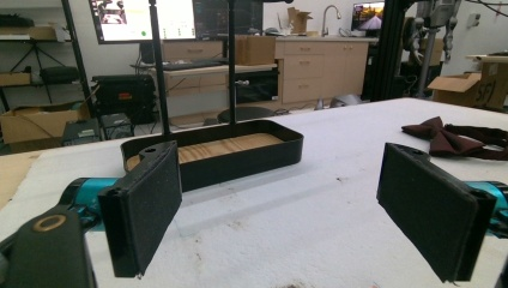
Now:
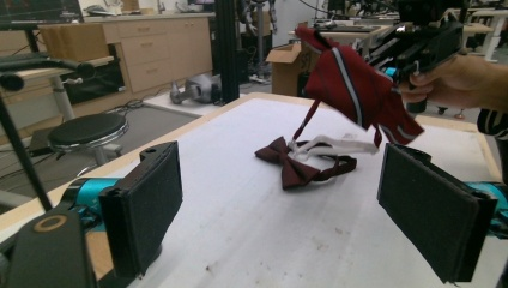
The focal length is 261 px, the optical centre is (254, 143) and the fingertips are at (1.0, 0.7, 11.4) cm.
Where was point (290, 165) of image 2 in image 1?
[444, 136]
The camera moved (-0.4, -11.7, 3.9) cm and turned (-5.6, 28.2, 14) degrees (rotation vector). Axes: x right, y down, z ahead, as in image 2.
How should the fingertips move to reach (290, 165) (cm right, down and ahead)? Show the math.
Match in image 1: (444, 136)
Lens distortion: small
Corrected for the turn = (444, 136) rotated by (5.6, -28.2, -14) degrees = (284, 90)
Shift in y = 90 - 165 = -75 px
Pixels from centre = 90 - 143 = -53 px
Depth = (focal length · move down - pixels from centre · move ahead) / shift = (261 · (-11.7) - (-53) · 3.9) / (-75) = (-3053.7 - (-206.7)) / (-75) = -2847 / (-75) = 38.0 cm
Right of the camera = (x - centre x) · depth / focal length = (290 - 254) · 38.0 / 261 = 5.2 cm
Down from the camera = (y - centre y) · depth / focal length = (165 - 143) · 38.0 / 261 = 3.2 cm
Offset = (right, down, depth) - fingertips = (5.2, 3.2, 38.0) - (1.0, 0.7, 11.4) = (4.2, 2.5, 26.6) cm
Between the fingers? no
